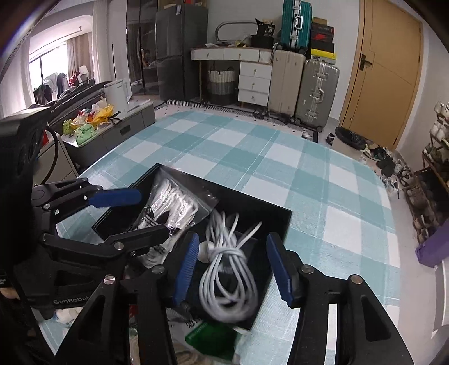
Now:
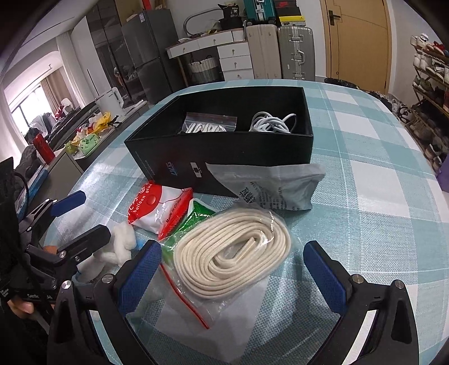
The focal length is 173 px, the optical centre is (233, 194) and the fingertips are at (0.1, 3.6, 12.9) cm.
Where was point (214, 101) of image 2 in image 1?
[196, 179]
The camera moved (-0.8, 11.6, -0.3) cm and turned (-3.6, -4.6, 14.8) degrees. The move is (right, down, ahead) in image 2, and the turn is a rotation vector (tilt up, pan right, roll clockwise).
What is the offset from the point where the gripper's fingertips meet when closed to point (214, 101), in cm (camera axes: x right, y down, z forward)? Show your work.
Match in image 1: (196, 179)
Lens distortion: too large to triangulate
Depth ~ 21.0 cm
Right of the camera ~ -2.5 cm
Down from the camera ~ -12.7 cm
Offset = (right, down, depth) - fingertips = (-2.5, -12.7, 21.0) - (0.1, 3.6, 12.9) = (-2.6, -16.3, 8.1) cm
Would closing now pinch that exact spot? no
